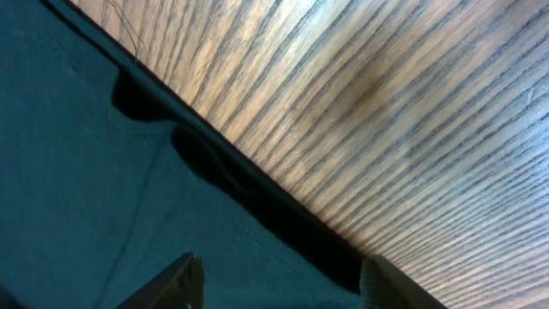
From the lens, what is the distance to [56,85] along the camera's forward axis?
17.8 cm

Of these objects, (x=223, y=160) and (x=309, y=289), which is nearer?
(x=223, y=160)

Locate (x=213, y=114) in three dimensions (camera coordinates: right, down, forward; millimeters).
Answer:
(-27, -17, 148)

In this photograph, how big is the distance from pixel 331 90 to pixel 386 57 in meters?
0.022

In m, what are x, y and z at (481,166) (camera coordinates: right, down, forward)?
(0.070, 0.004, 0.113)

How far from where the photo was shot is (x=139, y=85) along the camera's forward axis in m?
0.155

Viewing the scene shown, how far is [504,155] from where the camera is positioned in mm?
108

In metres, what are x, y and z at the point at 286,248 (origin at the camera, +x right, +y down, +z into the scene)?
(0.006, 0.048, 0.174)

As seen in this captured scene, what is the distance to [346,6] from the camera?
4.04 inches

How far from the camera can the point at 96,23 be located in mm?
146

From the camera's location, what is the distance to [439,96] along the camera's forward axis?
0.349 ft

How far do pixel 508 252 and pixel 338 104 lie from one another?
0.284ft

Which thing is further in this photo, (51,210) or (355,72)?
(51,210)

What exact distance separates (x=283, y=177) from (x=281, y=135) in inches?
0.85

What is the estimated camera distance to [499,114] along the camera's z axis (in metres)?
0.102

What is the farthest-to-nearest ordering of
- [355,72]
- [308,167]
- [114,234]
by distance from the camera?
1. [114,234]
2. [308,167]
3. [355,72]

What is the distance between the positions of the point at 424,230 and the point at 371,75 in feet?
0.227

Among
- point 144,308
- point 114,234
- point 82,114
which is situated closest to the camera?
point 144,308

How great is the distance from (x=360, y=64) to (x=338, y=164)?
4.3 cm

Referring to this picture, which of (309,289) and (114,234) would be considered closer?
(309,289)

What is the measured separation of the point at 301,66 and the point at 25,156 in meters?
0.207

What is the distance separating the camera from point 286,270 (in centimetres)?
18.2

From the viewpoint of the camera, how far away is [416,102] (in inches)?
4.34
